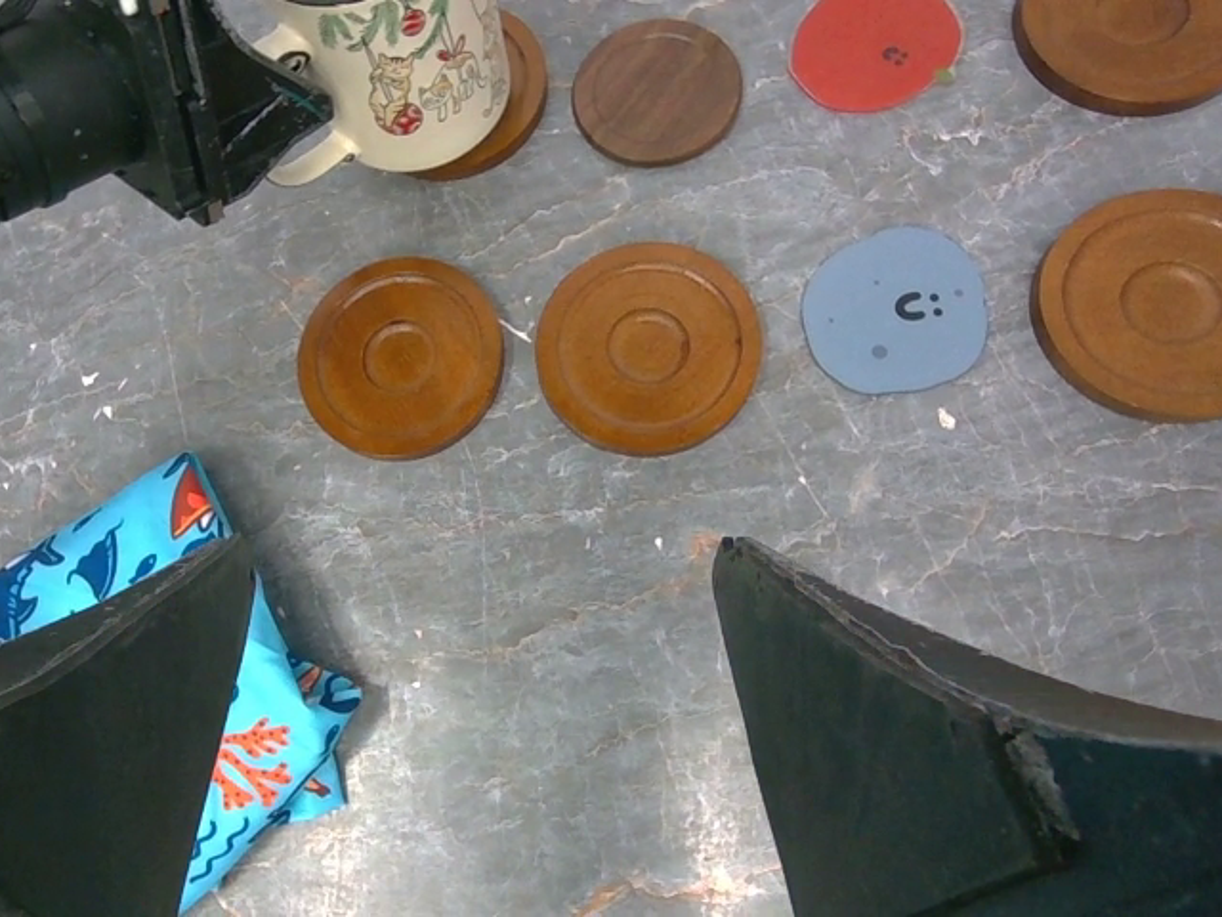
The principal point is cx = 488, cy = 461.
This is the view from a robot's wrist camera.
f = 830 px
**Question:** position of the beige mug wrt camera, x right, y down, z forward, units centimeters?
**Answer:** [-3.5, -17.2, 35.0]

